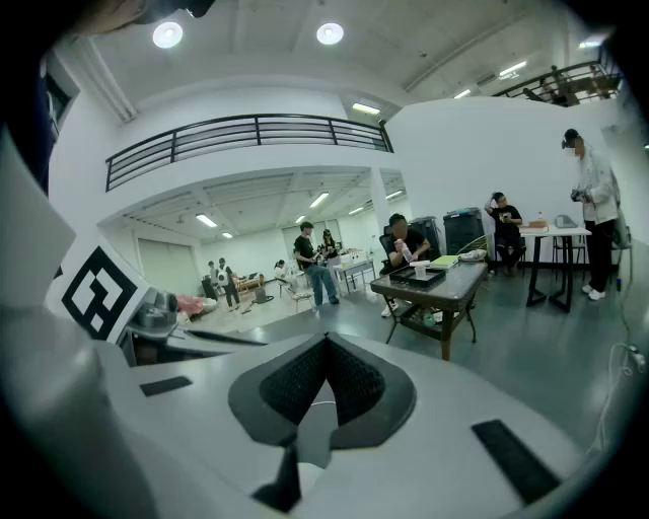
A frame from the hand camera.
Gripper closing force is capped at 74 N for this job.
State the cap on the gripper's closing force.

74 N

camera to the point @ (421, 270) distance pls

2.7 feet

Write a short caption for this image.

People around tables in a white-walled workspace

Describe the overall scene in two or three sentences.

A wide fisheye view shows a bright, white-walled indoor space with a grey floor and a balcony with dark railings above. Several people are sitting or standing around tables, some of them in the background. A dark gripper on a pale surface fills the foreground.

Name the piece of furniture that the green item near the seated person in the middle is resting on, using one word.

Table

